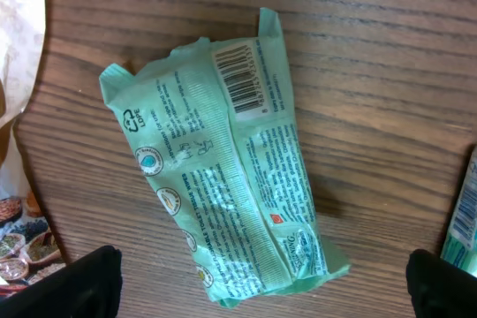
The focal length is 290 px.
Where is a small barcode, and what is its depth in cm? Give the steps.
Position in the image: (235, 62)
Edges: (231, 47), (249, 110)
Span in the image = sqrt((249 - 231)^2 + (110 - 47)^2) = 66 px
True span ≈ 2.4 cm
Distance from the camera = focal length * true span / span in the image = 290 * 2.4 / 66 = 10.5 cm
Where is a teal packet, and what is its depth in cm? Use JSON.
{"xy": [201, 109], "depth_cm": 10.9}
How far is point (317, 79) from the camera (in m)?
0.132
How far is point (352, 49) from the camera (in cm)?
12.7
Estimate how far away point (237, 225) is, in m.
0.123
